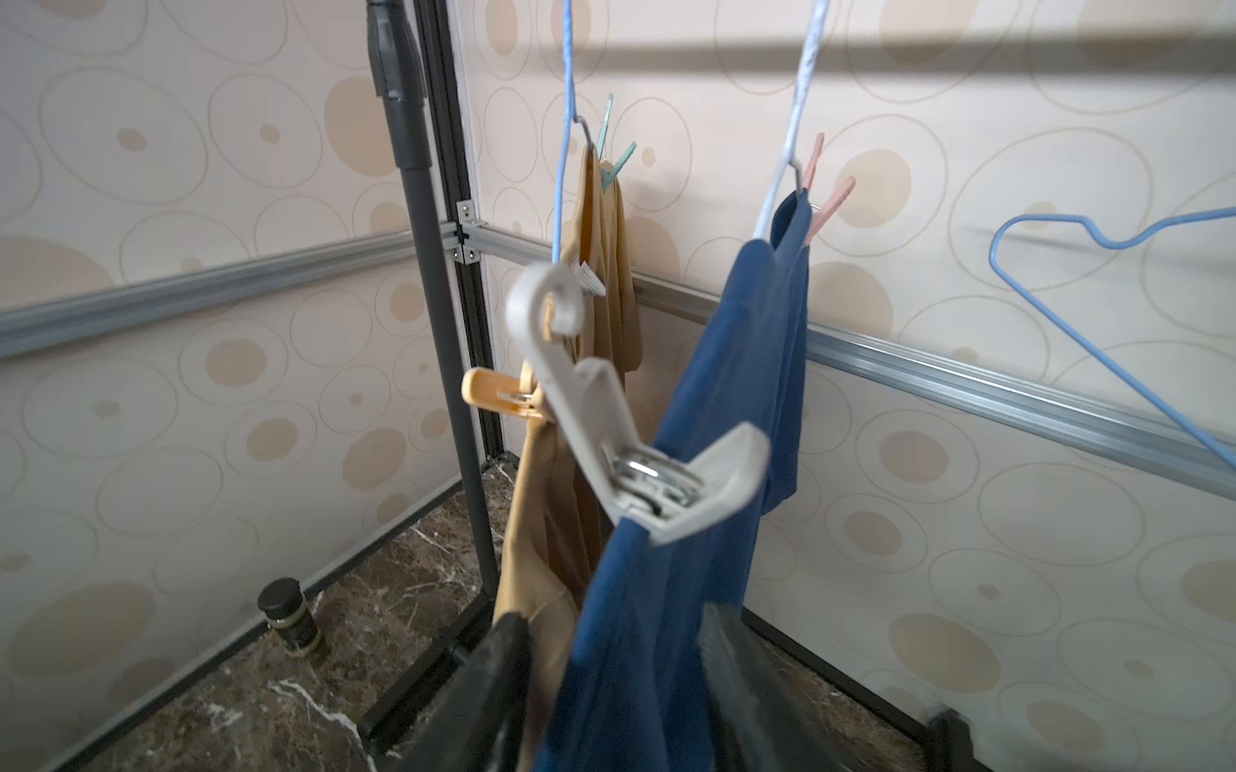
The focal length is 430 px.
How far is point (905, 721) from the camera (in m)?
0.545
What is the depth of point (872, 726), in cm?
52.8
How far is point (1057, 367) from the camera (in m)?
0.339
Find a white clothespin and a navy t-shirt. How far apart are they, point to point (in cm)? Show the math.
White clothespin: pixel (676, 496), depth ≈ 8.8 cm
Navy t-shirt: pixel (628, 722), depth ≈ 8.9 cm
Offset in the image plane ≈ 4.5 cm
Depth offset = 8.9 − 8.8 = 0.1 cm
Total distance = √(offset in the image plane² + depth offset²) = √(4.5² + 0.1²) = 4.5 cm
